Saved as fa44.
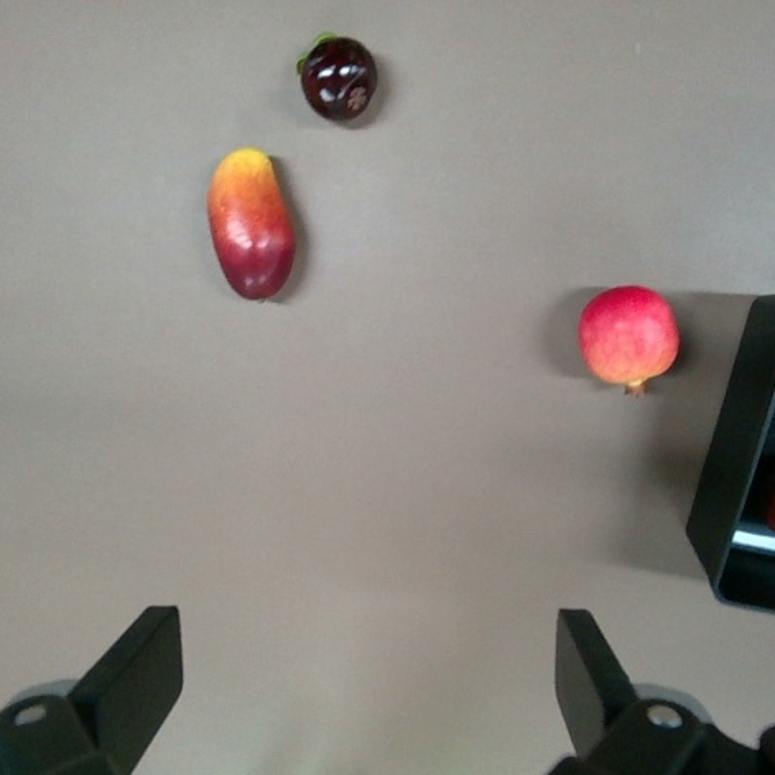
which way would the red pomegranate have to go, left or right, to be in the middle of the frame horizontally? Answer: left
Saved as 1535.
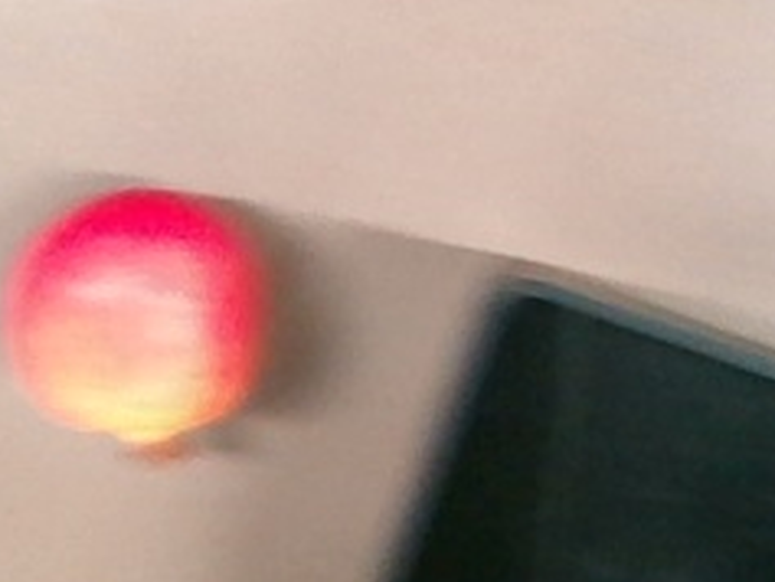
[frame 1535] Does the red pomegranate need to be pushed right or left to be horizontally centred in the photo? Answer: right
